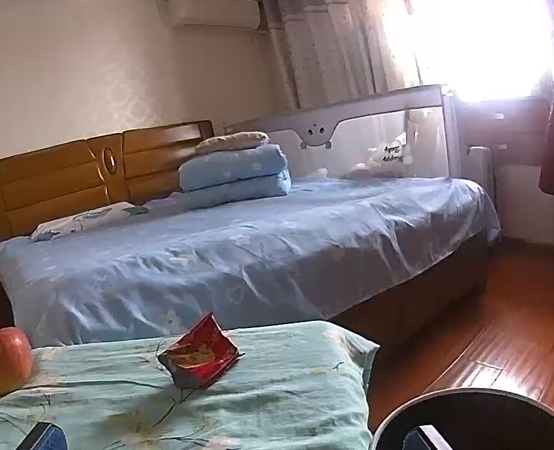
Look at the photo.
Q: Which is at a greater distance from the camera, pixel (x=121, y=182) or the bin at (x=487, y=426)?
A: Pixel (x=121, y=182).
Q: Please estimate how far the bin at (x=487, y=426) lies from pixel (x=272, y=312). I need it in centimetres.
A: 53.8 centimetres.
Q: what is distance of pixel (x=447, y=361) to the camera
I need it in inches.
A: 47.3 inches.
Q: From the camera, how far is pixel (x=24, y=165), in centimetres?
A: 223.6 centimetres.
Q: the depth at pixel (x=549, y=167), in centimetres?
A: 179.8 centimetres.
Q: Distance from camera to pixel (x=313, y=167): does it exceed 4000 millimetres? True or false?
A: False.
